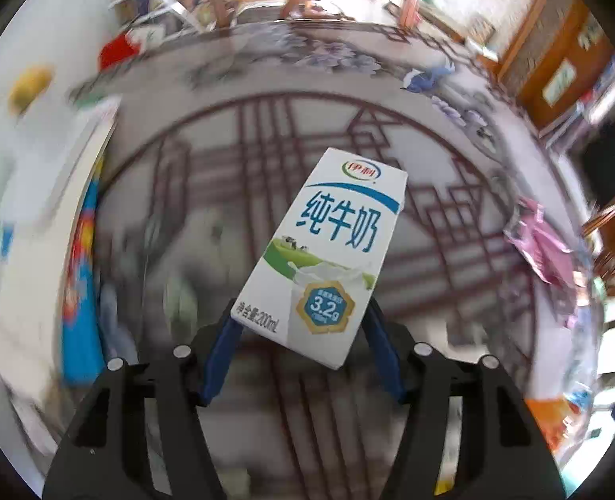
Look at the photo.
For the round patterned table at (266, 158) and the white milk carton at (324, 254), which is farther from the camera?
I think the round patterned table.

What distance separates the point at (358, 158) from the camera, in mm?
It's about 130mm away.

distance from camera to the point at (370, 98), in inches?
Approximately 8.2in.

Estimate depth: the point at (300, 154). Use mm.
179mm, roughly.

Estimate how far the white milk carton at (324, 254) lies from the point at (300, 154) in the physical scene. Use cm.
Looks like 10.5cm.

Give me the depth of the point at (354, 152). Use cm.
I'd say 18.3cm.

